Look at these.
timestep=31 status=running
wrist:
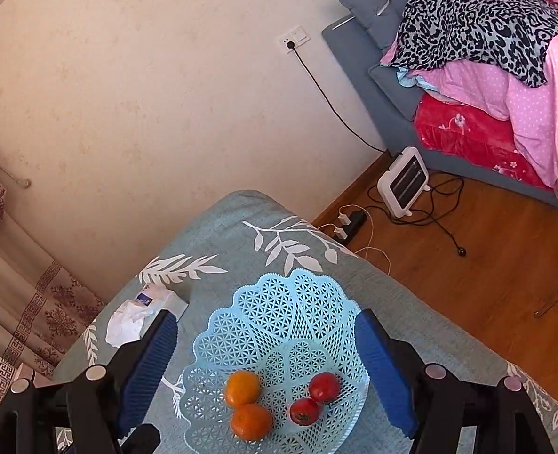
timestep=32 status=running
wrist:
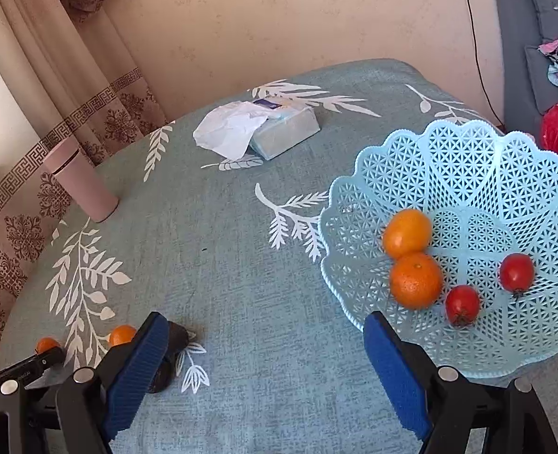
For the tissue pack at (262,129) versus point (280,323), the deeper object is the tissue pack at (262,129).
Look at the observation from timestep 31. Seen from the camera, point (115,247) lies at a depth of 117 cm.
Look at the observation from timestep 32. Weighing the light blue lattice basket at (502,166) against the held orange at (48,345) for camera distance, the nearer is the light blue lattice basket.
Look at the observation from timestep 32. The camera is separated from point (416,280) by 17 cm.
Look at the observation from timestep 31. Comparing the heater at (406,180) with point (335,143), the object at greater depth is point (335,143).
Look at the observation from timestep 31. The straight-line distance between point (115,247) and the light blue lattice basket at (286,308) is 115 cm.
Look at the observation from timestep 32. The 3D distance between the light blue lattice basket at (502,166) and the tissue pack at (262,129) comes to 28 cm.
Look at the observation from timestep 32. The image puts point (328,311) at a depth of 21 cm.
